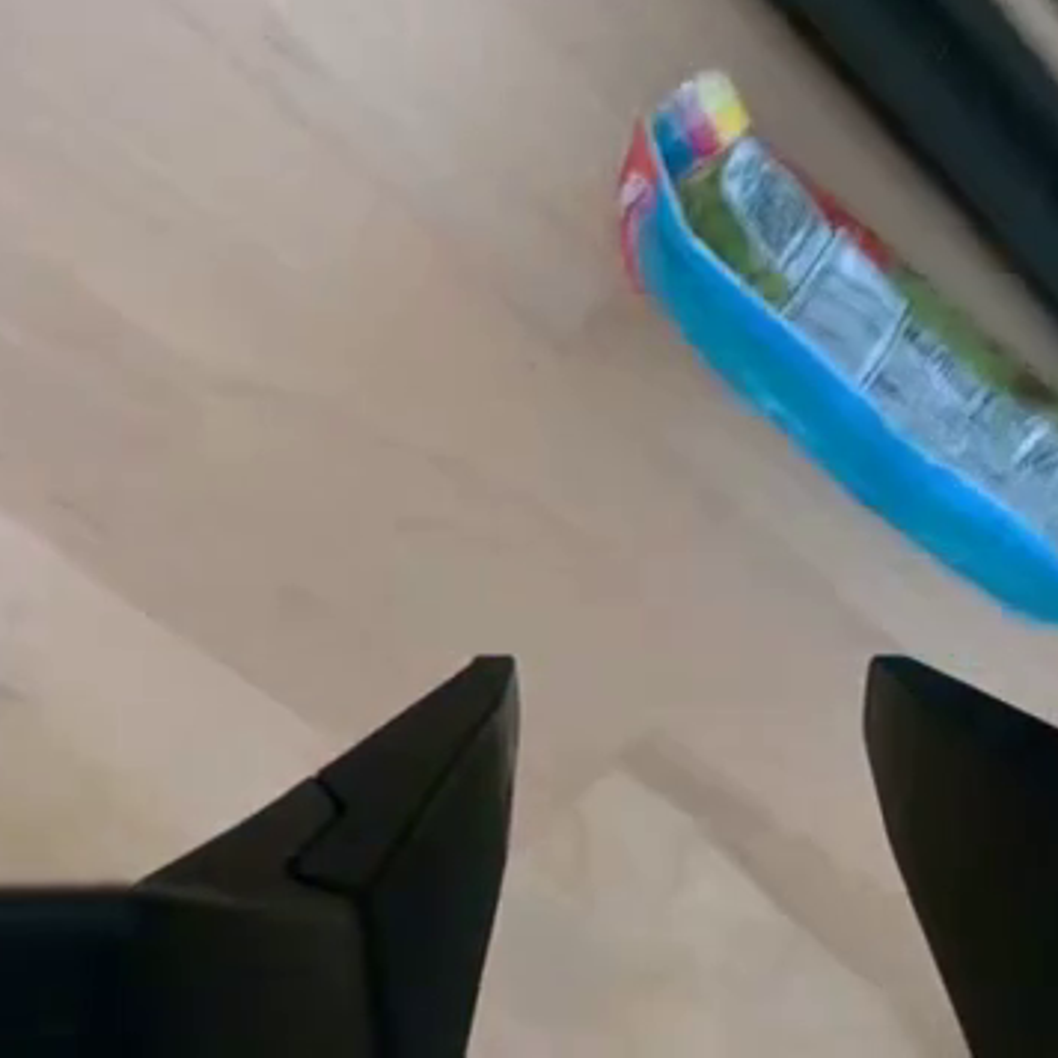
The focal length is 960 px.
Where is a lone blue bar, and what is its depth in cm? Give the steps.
Pixel: (910, 375)
Edge pixels: (826, 470), (967, 321)
Size in the image = sqrt((967 - 826)^2 + (470 - 321)^2) = 205 px
Actual size ≈ 3.5 cm
Distance from the camera = focal length * actual size / size in the image = 960 * 3.5 / 205 = 16.4 cm
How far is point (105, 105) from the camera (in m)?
0.16
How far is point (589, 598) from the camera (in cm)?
20.9
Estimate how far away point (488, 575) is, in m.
0.21
